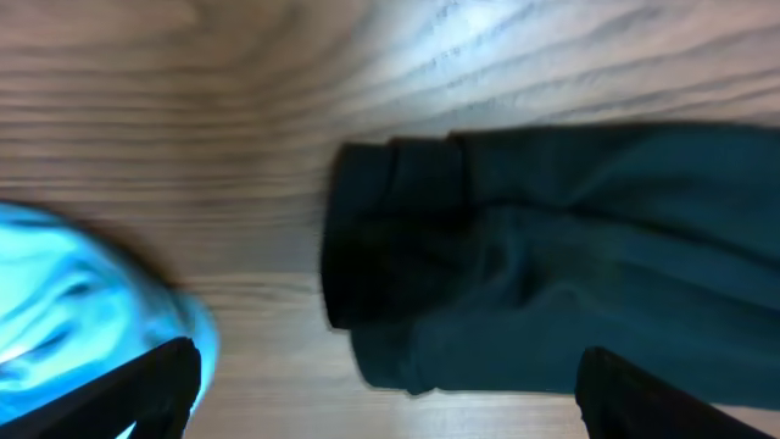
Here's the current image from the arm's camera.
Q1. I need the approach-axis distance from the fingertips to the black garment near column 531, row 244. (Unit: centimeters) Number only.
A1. 9.3

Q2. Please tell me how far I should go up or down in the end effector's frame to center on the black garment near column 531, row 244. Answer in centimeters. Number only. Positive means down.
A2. +2.0

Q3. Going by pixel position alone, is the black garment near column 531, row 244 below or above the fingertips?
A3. above

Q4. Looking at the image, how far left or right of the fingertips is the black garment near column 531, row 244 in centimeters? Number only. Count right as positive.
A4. +6.7

